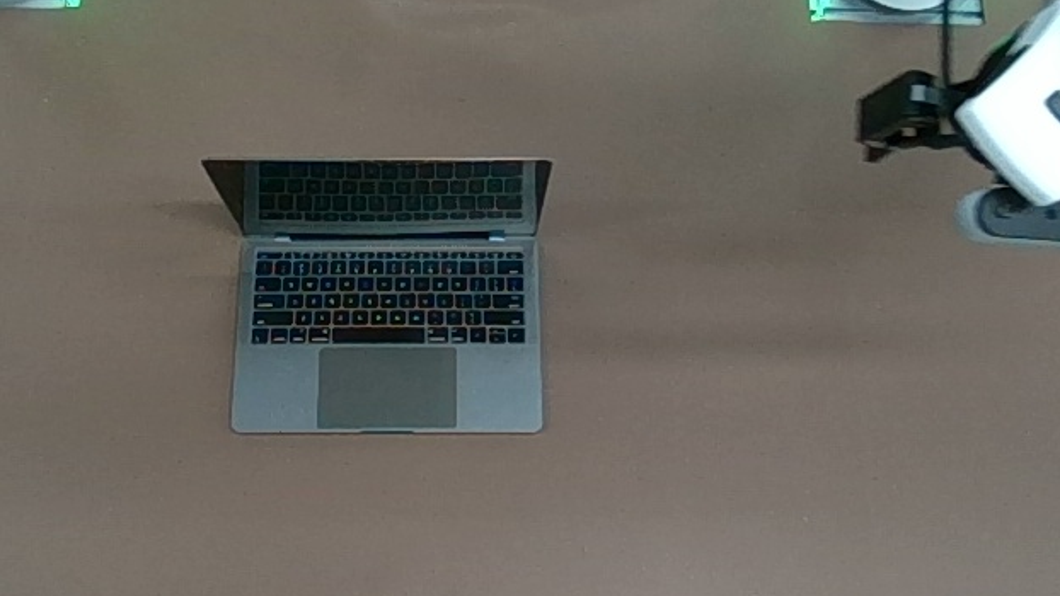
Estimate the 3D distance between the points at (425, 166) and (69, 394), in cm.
43.1
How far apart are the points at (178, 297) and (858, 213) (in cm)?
71.5
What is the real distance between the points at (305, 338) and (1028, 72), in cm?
73.1
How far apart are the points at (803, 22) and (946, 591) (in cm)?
63.6
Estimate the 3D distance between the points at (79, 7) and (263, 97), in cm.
24.4
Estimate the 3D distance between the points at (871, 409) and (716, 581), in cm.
23.9
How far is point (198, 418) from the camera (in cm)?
109.9
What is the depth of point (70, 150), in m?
1.191
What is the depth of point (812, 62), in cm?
122.7
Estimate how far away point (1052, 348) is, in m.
1.122
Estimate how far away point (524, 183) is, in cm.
114.8
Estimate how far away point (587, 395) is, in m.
1.106
